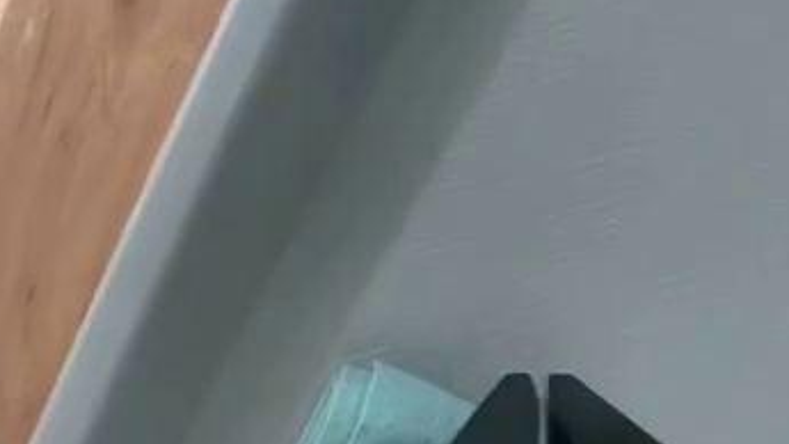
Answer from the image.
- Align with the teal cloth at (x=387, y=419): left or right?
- left
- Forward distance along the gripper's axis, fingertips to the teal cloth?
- 1.0 in
